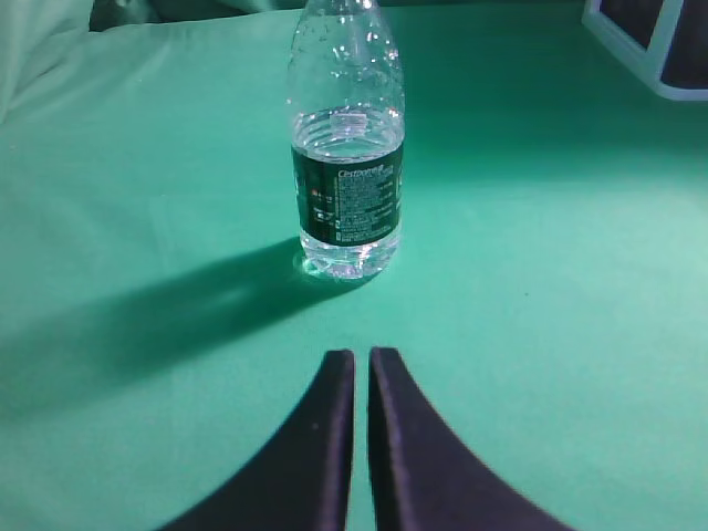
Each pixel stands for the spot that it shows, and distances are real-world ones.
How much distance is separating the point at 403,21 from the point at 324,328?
1.685 feet

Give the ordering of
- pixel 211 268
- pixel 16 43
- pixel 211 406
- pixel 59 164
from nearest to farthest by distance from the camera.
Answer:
pixel 211 406 < pixel 211 268 < pixel 59 164 < pixel 16 43

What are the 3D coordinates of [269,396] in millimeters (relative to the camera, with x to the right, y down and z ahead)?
(-41, 72, 265)

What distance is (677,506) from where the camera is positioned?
0.721 ft

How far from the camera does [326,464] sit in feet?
0.247

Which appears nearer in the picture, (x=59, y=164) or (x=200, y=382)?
(x=200, y=382)

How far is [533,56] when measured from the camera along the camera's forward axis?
0.590 meters

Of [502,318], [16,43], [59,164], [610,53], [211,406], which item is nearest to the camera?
[211,406]

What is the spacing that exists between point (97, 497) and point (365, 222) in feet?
0.576

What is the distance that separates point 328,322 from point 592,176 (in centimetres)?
23.8

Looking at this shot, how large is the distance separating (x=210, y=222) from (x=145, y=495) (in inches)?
7.35

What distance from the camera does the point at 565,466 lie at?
23.4cm

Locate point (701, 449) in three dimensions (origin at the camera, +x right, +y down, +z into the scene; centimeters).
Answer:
(15.1, 8.8, 23.8)

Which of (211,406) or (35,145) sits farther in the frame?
(35,145)

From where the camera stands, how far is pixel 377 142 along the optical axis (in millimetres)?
269

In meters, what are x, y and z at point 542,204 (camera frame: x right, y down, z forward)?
(0.132, -0.030, 0.381)

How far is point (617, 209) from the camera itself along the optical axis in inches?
14.74

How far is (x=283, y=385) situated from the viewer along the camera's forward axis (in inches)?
10.59

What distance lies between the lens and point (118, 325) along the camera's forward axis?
302mm

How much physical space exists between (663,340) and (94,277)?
1.059 feet

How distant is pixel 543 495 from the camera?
0.738 feet

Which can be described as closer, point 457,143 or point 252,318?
point 252,318

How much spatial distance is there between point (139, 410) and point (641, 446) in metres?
0.228
